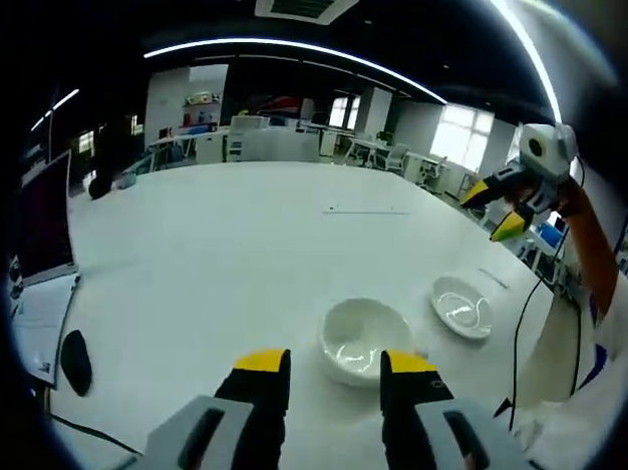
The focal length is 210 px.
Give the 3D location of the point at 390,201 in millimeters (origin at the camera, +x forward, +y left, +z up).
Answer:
(737, -279, 125)

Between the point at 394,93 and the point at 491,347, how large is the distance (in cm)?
597.4

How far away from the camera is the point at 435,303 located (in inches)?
12.08

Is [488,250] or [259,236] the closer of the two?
[259,236]

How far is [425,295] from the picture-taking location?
13.17 inches

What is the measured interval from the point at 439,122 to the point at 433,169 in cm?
169.2

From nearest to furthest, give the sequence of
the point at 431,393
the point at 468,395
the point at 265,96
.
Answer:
the point at 431,393, the point at 468,395, the point at 265,96

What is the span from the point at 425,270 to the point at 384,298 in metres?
0.150

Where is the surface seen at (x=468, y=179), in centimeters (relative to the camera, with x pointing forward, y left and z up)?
(361.6, -333.9, 129.9)

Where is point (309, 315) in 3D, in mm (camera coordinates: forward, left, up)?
(274, 7, -109)

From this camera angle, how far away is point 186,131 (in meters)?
3.163

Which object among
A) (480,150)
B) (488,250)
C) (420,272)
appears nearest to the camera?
(420,272)

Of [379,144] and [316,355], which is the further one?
[379,144]

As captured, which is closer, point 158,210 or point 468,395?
point 468,395

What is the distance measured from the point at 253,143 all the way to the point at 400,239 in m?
1.104

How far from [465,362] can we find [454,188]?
15.736 ft

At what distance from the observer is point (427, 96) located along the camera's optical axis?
12.727ft

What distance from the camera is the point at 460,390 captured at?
173mm

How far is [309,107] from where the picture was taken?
4.786m

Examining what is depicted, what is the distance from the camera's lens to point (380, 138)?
13.393ft

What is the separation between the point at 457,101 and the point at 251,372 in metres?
5.918

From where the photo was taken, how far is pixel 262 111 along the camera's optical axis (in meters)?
4.558

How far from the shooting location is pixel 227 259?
0.349 m
